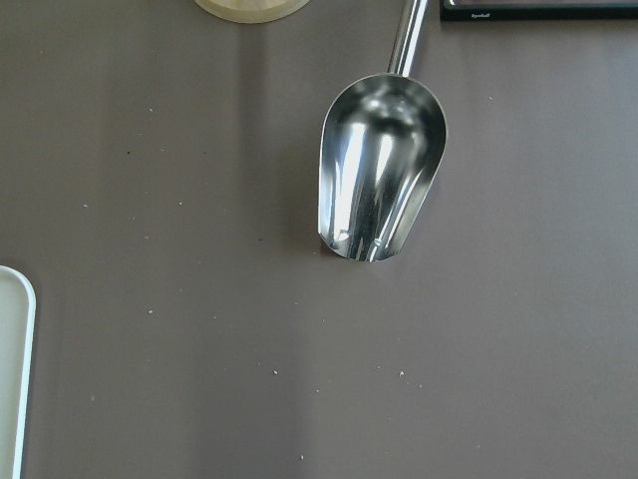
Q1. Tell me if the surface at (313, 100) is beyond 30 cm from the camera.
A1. yes

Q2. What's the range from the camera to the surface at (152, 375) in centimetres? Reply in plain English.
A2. From where the picture was taken, the surface at (152, 375) is about 38.2 cm away.

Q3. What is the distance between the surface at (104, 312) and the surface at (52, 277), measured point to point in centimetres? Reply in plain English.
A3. The distance from the surface at (104, 312) to the surface at (52, 277) is 5.7 cm.

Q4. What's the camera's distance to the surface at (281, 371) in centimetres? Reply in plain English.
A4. The surface at (281, 371) is at a depth of 37.7 cm.

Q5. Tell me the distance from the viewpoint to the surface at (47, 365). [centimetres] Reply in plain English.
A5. The distance between the camera and the surface at (47, 365) comes out to 38.9 cm.

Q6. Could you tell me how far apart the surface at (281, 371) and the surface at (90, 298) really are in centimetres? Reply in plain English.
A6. The actual distance between the surface at (281, 371) and the surface at (90, 298) is close to 17.6 cm.

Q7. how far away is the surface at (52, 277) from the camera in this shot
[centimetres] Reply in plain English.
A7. The z-distance from the camera to the surface at (52, 277) is 39.9 cm.

